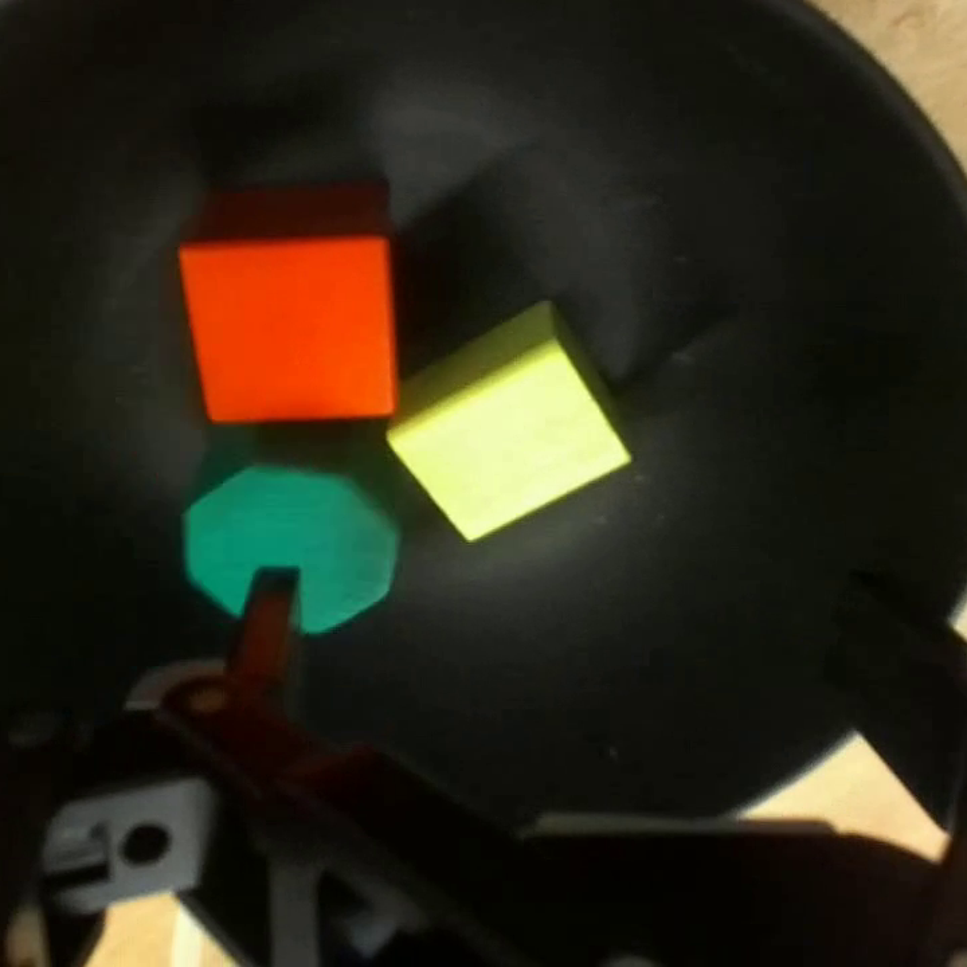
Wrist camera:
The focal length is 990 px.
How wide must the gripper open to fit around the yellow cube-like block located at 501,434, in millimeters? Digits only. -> 36
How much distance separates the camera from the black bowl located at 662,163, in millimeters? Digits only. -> 163
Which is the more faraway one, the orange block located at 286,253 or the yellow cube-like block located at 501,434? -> yellow cube-like block
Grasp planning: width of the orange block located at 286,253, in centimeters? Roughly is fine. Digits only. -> 3
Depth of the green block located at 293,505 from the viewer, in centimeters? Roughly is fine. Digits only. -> 17
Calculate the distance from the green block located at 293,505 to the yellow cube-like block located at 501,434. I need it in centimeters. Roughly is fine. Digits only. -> 4
